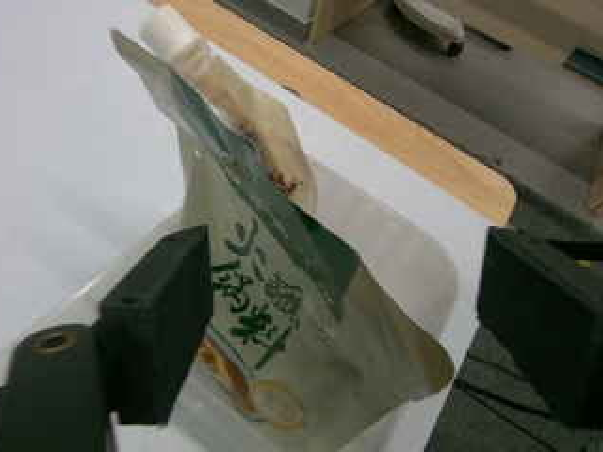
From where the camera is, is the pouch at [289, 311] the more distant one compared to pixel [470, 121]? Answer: No
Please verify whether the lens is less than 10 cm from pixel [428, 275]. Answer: No
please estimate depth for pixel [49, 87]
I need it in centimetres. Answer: 33.4 cm
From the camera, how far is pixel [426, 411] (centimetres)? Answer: 24.4 cm
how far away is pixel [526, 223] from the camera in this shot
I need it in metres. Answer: 1.250 m
